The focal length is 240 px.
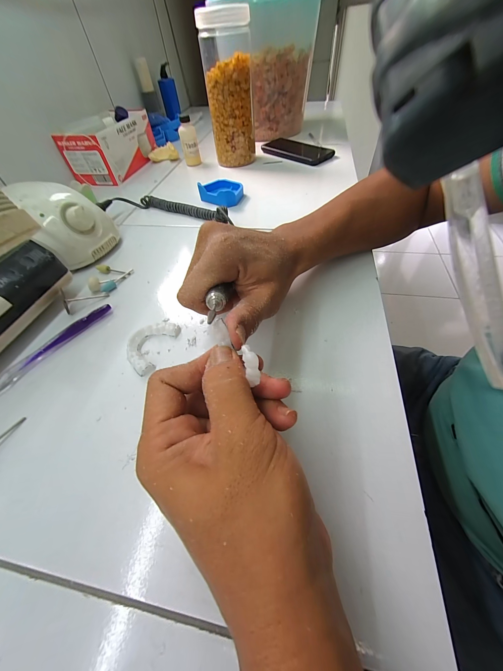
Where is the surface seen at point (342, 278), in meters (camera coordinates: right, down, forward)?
(0.110, -0.070, 0.291)

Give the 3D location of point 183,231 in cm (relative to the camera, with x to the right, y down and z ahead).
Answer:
(-11.0, -16.7, 38.4)

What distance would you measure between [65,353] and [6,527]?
0.141 meters

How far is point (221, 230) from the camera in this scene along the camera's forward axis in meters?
0.189

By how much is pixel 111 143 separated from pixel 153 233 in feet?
0.876

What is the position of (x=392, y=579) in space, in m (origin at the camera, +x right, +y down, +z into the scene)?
(0.081, 0.141, 0.138)

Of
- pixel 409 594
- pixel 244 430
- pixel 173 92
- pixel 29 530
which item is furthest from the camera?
pixel 173 92

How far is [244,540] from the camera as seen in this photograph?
0.298ft

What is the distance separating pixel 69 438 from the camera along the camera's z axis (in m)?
0.197

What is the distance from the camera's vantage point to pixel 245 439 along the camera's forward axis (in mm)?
104

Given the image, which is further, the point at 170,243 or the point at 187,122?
the point at 187,122

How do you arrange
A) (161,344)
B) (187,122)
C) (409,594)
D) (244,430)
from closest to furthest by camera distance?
(244,430) < (409,594) < (161,344) < (187,122)

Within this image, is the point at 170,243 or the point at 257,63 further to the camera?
the point at 257,63

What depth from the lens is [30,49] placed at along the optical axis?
0.465 metres

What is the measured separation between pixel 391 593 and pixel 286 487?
0.363ft

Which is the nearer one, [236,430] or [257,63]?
[236,430]

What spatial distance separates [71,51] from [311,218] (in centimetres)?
70.1

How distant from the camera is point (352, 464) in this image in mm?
172

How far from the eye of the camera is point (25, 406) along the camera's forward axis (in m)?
0.212

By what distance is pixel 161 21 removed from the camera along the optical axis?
2.384ft

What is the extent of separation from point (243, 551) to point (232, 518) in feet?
0.036

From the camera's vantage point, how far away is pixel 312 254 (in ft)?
0.782

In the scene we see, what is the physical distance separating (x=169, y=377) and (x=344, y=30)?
2.166 meters
